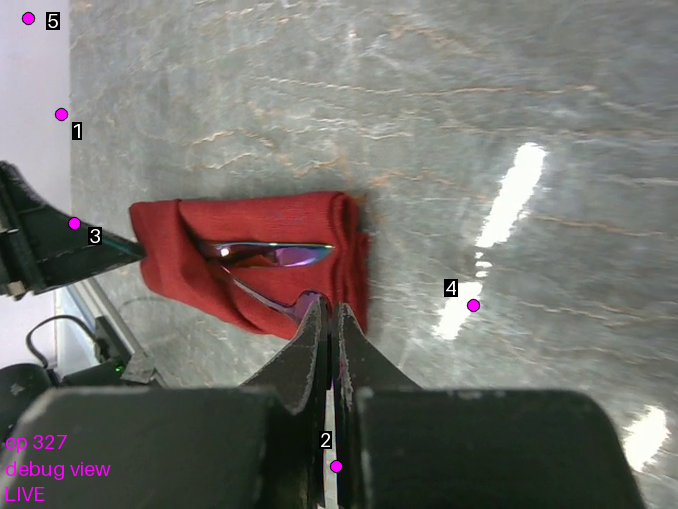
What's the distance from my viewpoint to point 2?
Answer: approx. 5.6 centimeters
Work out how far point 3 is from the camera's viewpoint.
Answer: approx. 32.7 centimeters
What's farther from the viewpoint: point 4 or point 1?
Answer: point 1
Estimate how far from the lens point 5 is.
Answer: approx. 51.0 centimeters
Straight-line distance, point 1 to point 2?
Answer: approx. 65.4 centimeters
